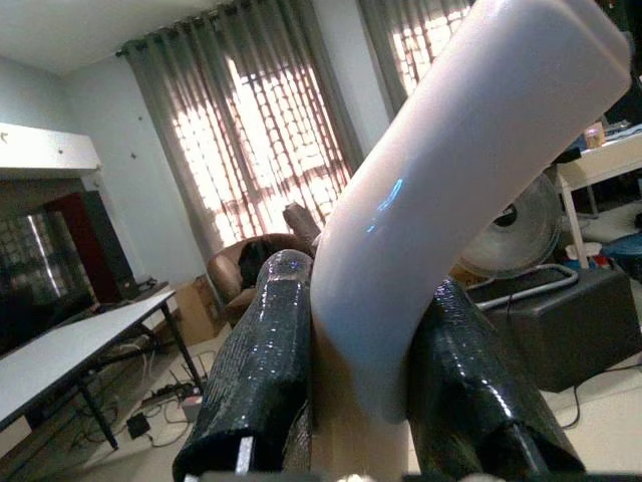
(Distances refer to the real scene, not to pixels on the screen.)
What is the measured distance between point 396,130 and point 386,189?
0.011 m

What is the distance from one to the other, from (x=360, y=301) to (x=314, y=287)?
0.011m

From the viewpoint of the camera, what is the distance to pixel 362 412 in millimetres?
74

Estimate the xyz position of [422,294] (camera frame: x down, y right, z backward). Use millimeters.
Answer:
(10, 16, -66)

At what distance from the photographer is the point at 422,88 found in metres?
0.066

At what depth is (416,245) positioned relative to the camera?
2.48 inches

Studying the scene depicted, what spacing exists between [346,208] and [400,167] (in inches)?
0.46

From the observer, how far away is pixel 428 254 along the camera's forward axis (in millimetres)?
64

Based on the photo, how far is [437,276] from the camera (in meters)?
0.066

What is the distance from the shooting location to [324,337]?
71 mm

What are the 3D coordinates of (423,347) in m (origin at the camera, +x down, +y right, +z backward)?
(0.018, 0.017, -0.066)

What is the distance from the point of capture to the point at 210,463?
75 millimetres

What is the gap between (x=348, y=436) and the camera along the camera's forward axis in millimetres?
76

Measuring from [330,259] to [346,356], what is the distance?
0.055 ft

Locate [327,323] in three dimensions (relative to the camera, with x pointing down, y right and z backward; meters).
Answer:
(0.015, 0.001, -0.070)

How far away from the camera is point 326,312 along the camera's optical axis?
0.070 metres

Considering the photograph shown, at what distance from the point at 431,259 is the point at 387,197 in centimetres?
1.2
